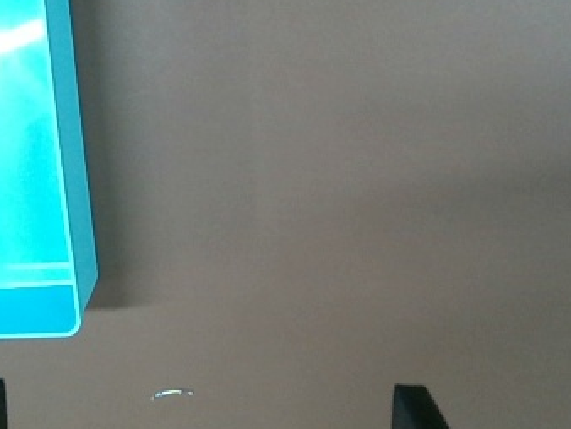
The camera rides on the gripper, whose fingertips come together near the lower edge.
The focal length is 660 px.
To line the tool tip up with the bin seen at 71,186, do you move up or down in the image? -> up
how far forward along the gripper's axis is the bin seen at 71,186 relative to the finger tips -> 41.4 cm
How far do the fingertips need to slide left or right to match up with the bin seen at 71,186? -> left by 14.0 cm
